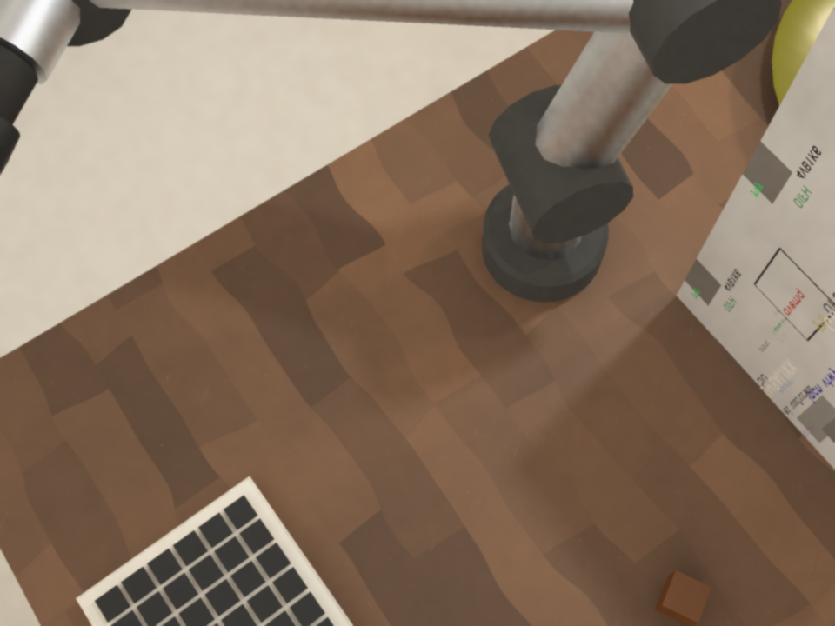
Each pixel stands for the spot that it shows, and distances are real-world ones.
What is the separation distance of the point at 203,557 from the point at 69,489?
0.356 ft

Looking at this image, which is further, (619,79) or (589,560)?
(589,560)

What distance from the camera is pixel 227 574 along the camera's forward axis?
0.65m

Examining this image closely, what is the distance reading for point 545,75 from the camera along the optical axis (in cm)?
80.8

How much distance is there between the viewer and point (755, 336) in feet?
2.20

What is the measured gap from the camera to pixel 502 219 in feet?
2.36

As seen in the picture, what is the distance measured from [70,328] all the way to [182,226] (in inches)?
35.44

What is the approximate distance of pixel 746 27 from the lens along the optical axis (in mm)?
499

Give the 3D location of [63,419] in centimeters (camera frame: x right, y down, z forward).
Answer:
(-24.2, 7.3, 70.4)

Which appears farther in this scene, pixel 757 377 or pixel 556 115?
pixel 757 377

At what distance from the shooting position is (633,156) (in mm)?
778

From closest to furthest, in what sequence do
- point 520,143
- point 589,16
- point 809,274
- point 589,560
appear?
1. point 589,16
2. point 809,274
3. point 520,143
4. point 589,560

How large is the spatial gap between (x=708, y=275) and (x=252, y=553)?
0.34 metres

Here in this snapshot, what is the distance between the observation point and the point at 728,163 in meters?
0.78

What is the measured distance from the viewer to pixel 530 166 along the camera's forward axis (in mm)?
616

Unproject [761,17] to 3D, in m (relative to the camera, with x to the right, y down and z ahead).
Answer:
(0.165, -0.142, 0.495)

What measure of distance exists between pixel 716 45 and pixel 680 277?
0.26m
